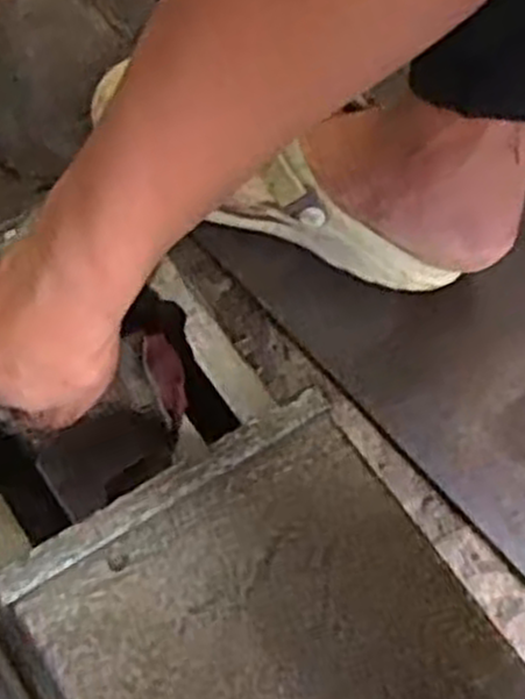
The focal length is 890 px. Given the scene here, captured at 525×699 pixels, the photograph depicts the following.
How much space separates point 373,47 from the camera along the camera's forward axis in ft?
0.94

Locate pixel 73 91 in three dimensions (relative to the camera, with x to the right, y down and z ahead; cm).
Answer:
(-13.9, -18.9, 65.0)

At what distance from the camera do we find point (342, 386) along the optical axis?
578mm

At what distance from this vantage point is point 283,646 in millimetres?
384

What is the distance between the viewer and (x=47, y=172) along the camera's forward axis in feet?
2.10

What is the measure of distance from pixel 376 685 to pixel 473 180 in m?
0.29

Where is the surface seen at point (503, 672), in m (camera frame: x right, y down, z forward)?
(0.104, 0.141, 0.394)

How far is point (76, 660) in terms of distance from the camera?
36.7 cm

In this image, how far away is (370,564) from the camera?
1.341 ft

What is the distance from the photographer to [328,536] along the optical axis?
16.18 inches

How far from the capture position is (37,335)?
13.94 inches

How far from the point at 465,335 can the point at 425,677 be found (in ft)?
0.89

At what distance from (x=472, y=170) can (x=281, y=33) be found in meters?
0.27

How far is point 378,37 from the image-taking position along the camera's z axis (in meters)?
0.28

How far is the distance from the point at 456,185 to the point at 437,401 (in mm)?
136

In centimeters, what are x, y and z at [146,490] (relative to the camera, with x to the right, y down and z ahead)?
(-5.5, 6.6, 40.7)

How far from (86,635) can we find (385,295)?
0.33 metres

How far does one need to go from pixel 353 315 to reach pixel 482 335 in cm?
8.7
